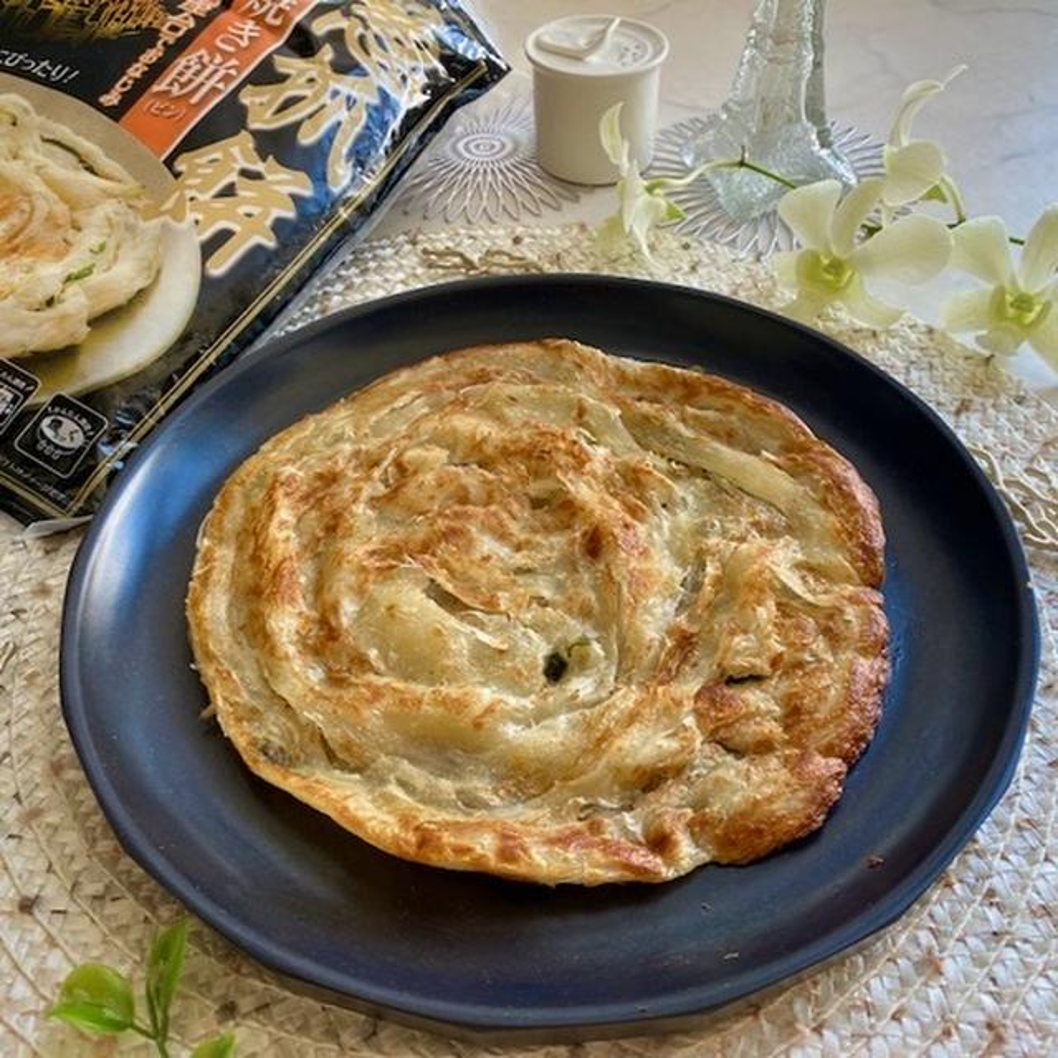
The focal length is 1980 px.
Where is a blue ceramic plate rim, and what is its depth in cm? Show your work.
Location: (536, 1014)
Opposite edges: (66, 703), (1019, 749)
Span in pixels = sqrt((1019 - 66)**2 + (749 - 703)**2) = 954 px
True span ~ 24.7 cm
Distance from the camera = focal length * true span / span in pixels = 1980 * 24.7 / 954 = 51.3 cm
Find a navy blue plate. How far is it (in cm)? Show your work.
Location: (491, 918)
Opposite edges: (75, 726), (1034, 667)
Span in pixels = sqrt((1034 - 75)**2 + (726 - 667)**2) = 961 px
True span ~ 26.8 cm
Distance from the camera = focal length * true span / span in pixels = 1980 * 26.8 / 961 = 55.2 cm
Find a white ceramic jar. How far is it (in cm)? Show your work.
Location: (592, 90)
Opposite edges: (574, 182), (609, 17)
Span in pixels = sqrt((609 - 574)**2 + (182 - 17)**2) = 169 px
True span ~ 6.6 cm
Distance from the camera = focal length * true span / span in pixels = 1980 * 6.6 / 169 = 77.3 cm
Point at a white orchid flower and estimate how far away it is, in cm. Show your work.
Location: (850, 255)
Opposite edges: (776, 255), (948, 257)
Span in pixels = sqrt((948 - 776)**2 + (257 - 255)**2) = 172 px
True span ~ 5.9 cm
Distance from the camera = focal length * true span / span in pixels = 1980 * 5.9 / 172 = 67.9 cm
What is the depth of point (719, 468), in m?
0.62
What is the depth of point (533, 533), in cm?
60.4
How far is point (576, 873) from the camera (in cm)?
52.0
